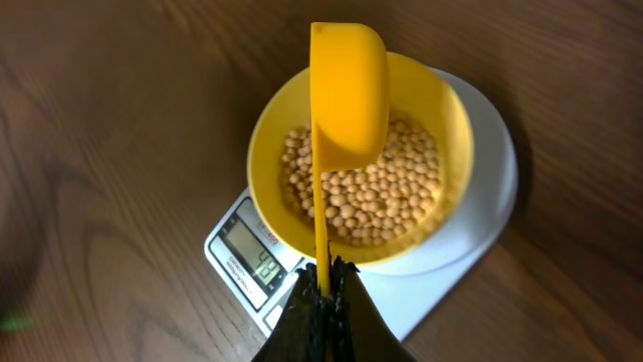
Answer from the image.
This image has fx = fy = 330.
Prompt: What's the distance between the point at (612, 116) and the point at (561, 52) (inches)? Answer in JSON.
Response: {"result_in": 2.2}

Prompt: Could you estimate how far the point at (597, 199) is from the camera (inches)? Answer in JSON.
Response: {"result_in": 8.0}

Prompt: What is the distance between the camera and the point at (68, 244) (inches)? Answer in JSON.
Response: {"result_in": 12.9}

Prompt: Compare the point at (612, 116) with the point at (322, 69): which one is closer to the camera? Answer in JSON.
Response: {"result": "point at (322, 69)"}

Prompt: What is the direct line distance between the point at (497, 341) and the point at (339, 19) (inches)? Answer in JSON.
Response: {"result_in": 11.1}

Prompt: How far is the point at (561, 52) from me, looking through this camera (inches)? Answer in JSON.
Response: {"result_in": 9.2}

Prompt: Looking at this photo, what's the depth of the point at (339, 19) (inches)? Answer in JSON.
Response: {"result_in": 11.8}

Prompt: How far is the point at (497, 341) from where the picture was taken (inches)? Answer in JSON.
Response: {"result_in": 7.9}

